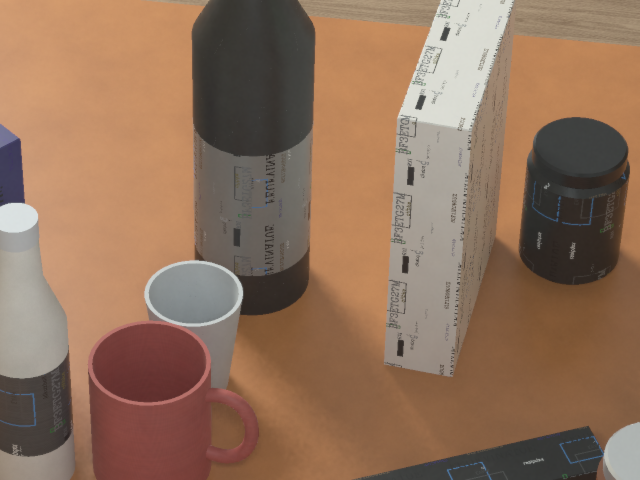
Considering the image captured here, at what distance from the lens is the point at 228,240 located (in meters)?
1.895

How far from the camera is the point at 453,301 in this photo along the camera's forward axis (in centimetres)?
184.5

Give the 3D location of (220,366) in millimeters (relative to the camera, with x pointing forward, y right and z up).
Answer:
(1847, -72, -91)

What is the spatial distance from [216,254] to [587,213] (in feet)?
0.916

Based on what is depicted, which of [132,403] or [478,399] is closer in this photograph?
[132,403]

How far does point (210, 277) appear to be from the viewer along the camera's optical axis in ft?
6.095

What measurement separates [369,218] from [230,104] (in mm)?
253

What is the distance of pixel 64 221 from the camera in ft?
6.620

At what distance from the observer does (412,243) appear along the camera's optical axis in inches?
71.62

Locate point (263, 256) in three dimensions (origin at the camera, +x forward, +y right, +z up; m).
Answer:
(1.903, -0.042, -0.012)

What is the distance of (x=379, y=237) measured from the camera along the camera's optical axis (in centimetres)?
201.2

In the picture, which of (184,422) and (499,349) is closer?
(184,422)

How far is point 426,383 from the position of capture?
6.197 ft

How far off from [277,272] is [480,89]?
9.42 inches

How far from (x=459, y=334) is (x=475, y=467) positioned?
0.146 m

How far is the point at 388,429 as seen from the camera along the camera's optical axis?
1.852 m
